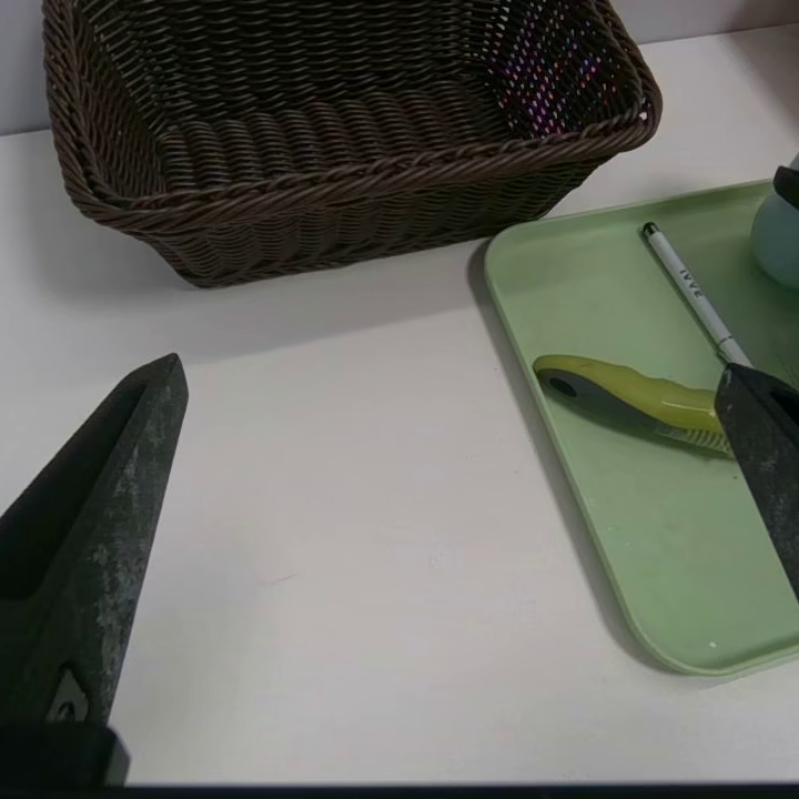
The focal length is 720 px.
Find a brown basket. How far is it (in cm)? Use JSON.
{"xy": [299, 134], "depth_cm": 46.6}
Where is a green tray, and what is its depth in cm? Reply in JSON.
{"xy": [589, 303], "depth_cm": 41.8}
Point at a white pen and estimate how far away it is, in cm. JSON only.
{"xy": [658, 242], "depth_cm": 43.4}
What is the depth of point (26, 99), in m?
0.458
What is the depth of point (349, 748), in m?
0.300
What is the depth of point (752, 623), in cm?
33.0
